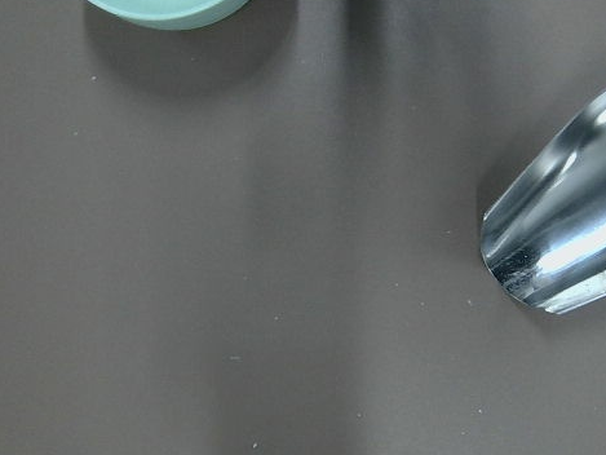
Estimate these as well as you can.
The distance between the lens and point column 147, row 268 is 37 centimeters.
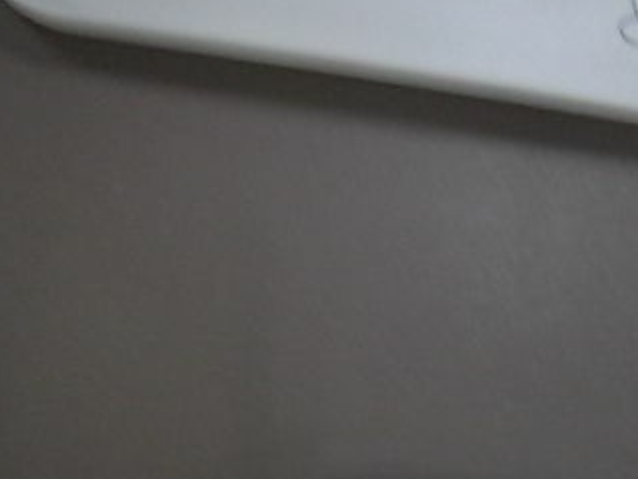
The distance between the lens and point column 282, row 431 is 24 centimeters.
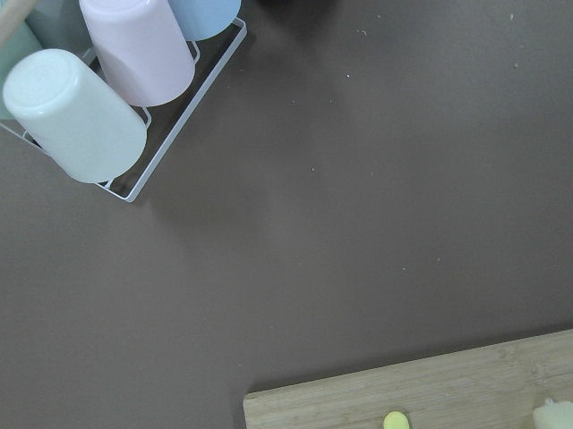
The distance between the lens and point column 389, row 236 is 41 centimeters.
